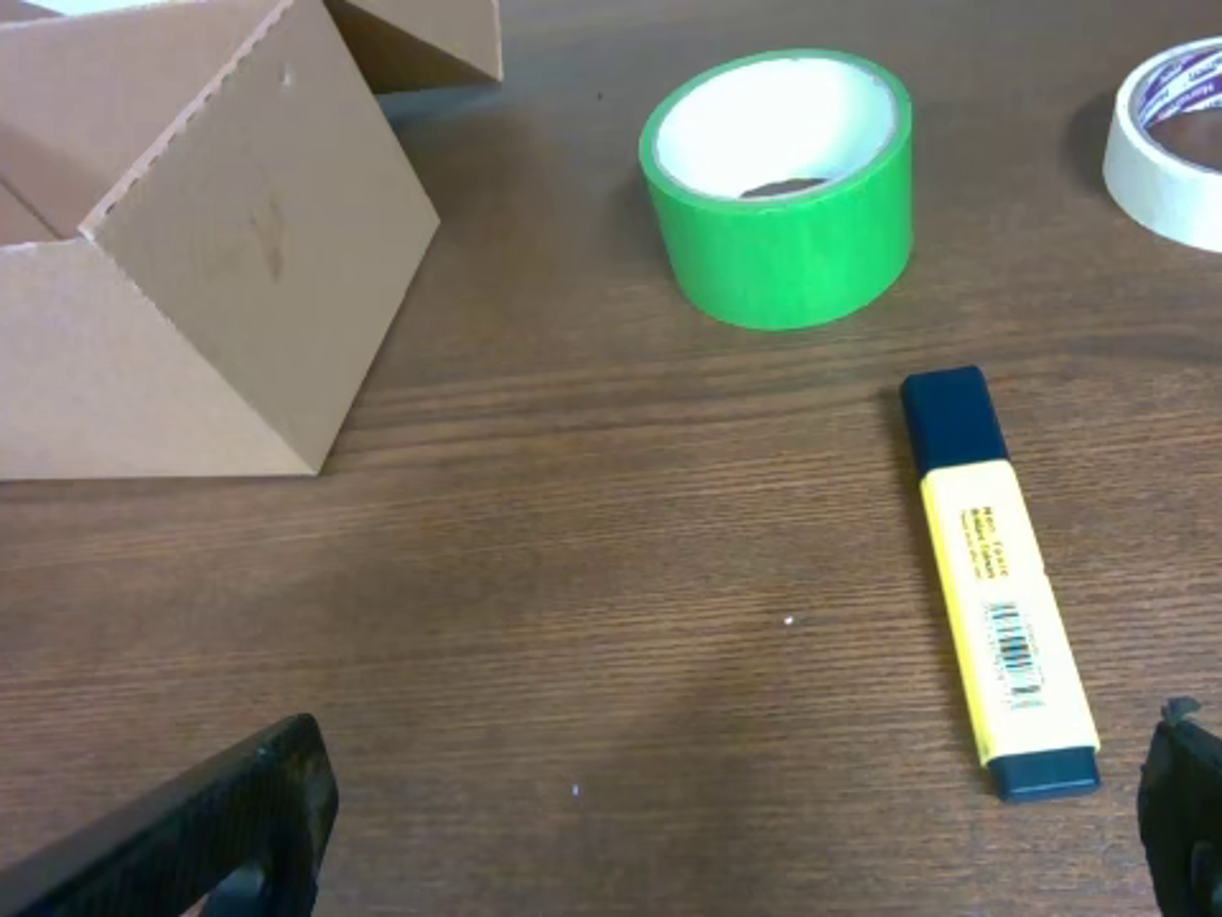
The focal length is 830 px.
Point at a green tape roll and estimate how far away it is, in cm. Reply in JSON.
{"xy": [777, 141], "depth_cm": 30.9}
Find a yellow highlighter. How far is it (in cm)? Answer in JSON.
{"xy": [1027, 691], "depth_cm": 18.5}
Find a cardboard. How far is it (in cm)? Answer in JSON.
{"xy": [182, 220], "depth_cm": 22.4}
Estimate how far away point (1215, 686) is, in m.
0.19
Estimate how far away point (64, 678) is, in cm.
24.9
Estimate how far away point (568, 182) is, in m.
0.36
